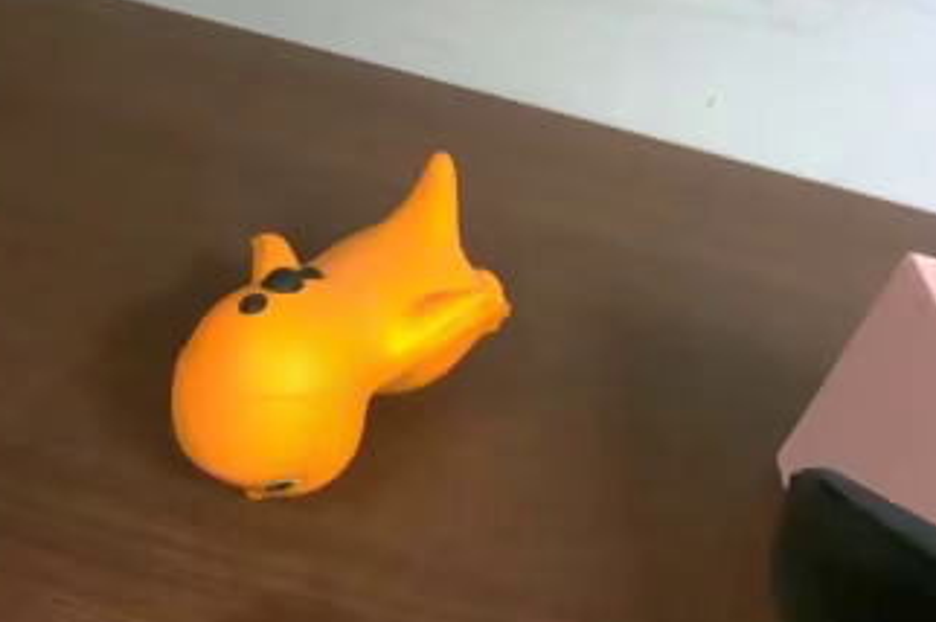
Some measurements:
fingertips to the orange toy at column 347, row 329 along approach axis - 0.178m
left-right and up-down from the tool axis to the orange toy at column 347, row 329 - right 0.004m / down 0.098m
